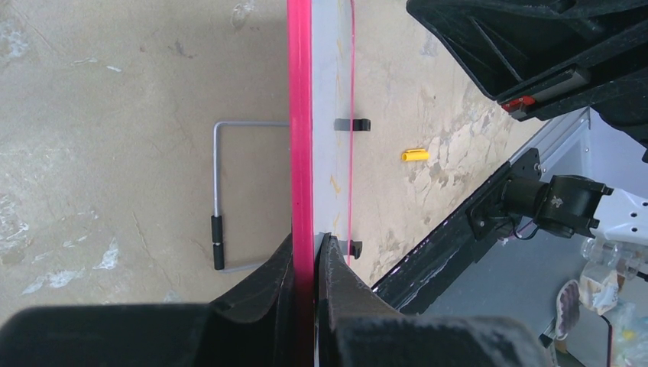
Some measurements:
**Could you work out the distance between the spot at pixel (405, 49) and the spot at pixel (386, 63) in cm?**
About 3.5 cm

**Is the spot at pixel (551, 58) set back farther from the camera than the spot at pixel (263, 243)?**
No

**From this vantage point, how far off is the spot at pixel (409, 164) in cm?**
About 45.1 cm

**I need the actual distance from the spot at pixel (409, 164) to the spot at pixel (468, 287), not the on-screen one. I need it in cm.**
About 28.8 cm

